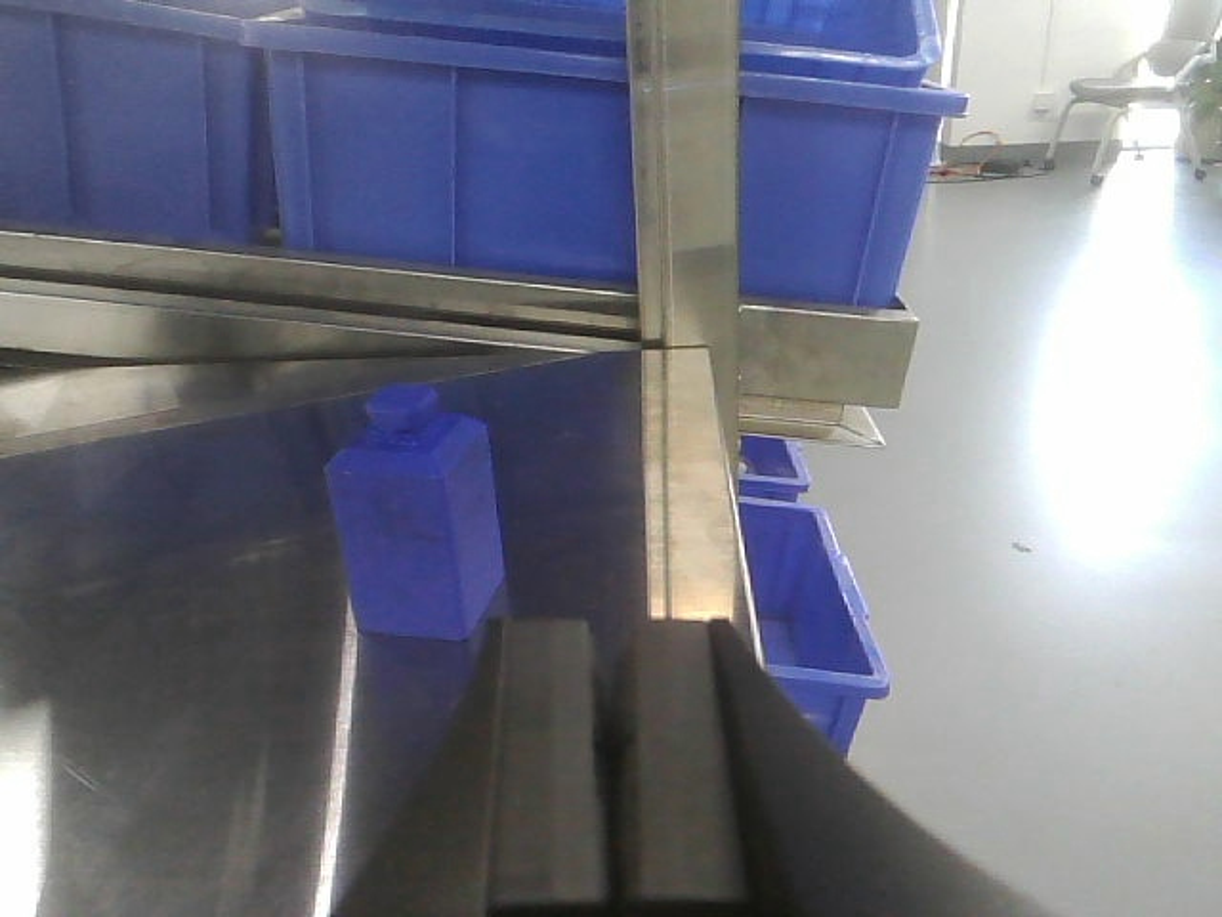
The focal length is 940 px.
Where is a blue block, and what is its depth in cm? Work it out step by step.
Pixel: (413, 491)
Opposite edges: (399, 387), (428, 637)
Size in the image = √((428 - 399)² + (637 - 387)²) = 252 px
True size ≈ 9.1 cm
Depth = focal length × true size / size in the image = 940 × 9.1 / 252 = 33.9 cm
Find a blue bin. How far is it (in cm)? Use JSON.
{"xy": [821, 650], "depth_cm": 110.4}
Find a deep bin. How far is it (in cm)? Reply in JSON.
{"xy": [464, 153], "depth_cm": 62.8}
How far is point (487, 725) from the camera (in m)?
0.094
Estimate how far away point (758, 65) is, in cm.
59.0
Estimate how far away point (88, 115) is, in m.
0.668
